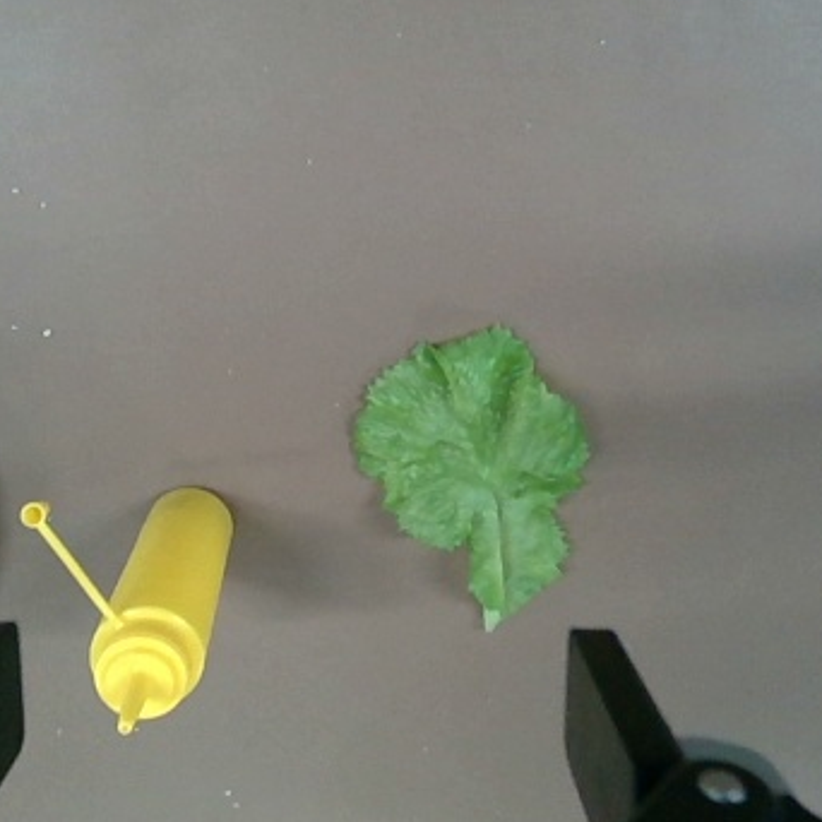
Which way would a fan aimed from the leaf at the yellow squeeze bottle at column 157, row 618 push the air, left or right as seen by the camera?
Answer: left
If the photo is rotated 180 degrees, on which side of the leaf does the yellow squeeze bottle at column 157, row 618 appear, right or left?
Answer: right
